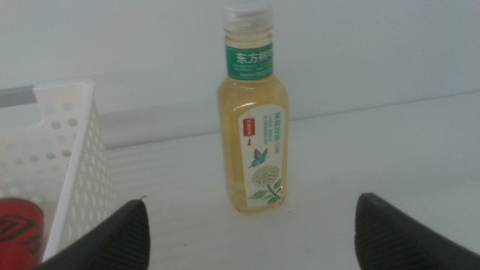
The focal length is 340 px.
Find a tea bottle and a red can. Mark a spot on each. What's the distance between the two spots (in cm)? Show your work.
Tea bottle: pixel (255, 112), depth ≈ 28.7 cm
Red can: pixel (18, 224), depth ≈ 30.6 cm
Difference in the image plane ≈ 23.4 cm
Depth difference = 30.6 − 28.7 = 1.9 cm
Distance = √(difference in the image plane² + depth difference²) = √(23.4² + 1.9²) = 23.5 cm
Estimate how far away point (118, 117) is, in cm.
46.3
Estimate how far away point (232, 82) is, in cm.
28.9
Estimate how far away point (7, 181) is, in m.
0.329
